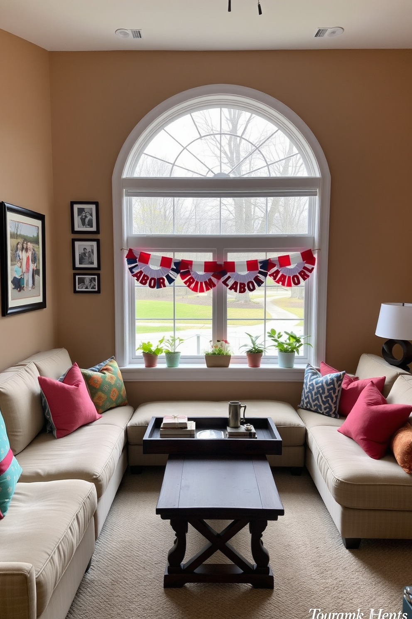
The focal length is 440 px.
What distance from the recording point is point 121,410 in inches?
137

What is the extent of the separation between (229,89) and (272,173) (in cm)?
77

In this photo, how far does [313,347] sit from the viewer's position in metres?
3.90

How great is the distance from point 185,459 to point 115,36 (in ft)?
10.2

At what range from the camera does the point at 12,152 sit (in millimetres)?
3150

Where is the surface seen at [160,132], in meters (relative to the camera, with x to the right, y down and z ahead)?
(-0.39, -1.55, 3.87)

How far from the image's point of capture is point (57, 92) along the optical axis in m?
3.68

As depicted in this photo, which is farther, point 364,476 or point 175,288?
point 175,288

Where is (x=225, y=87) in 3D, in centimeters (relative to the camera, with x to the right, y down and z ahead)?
(16, -183, 364)

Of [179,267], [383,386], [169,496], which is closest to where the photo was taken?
[169,496]

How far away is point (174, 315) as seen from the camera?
4020 millimetres

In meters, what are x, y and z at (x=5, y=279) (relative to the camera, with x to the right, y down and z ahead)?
(-1.36, -0.20, 2.99)

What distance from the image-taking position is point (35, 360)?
3186 millimetres

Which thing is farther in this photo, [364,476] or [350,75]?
[350,75]

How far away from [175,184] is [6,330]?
1.81 meters

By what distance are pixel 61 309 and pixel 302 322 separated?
2.14 metres

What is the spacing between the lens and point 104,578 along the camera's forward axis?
2.24 metres

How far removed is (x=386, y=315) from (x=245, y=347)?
4.17ft

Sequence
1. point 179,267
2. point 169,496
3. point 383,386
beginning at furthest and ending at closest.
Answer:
point 179,267
point 383,386
point 169,496

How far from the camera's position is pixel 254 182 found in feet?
12.4

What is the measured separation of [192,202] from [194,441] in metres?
2.14

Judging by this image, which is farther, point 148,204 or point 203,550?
point 148,204

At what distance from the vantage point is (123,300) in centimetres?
384
